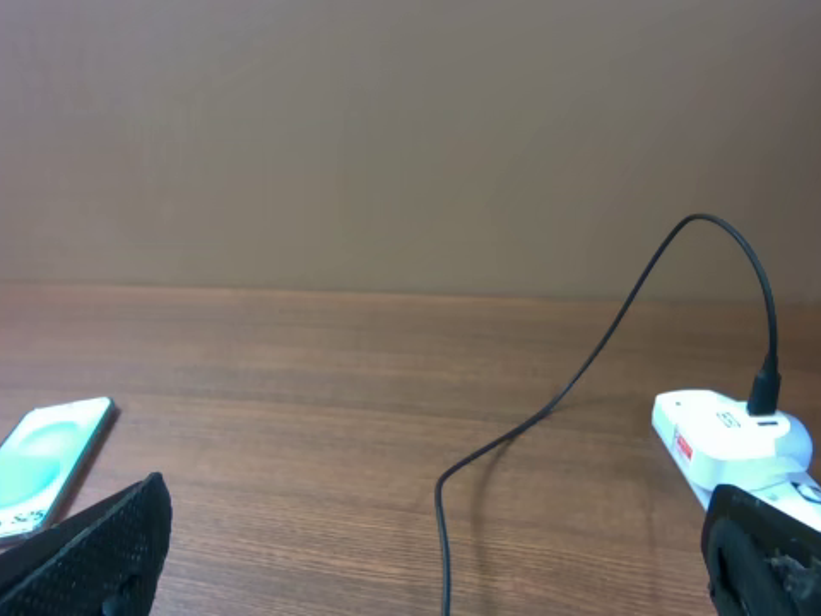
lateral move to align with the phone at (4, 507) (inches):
left: 10.9
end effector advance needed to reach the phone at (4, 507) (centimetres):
19.1
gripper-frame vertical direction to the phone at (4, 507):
down
